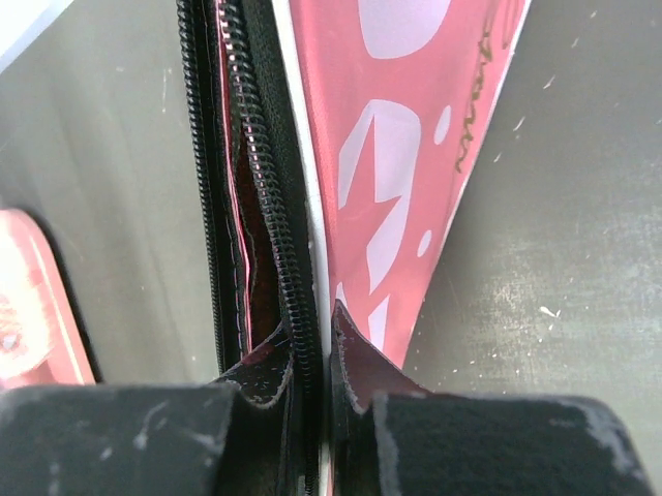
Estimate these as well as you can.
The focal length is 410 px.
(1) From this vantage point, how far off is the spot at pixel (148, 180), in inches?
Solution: 17
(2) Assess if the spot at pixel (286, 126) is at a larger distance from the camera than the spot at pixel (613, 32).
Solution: No.
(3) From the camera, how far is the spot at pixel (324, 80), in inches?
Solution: 4
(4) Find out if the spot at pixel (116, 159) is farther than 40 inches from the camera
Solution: No.
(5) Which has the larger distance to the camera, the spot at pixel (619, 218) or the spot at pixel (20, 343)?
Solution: spot at pixel (20, 343)
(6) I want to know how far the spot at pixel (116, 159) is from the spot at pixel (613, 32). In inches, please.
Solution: 18
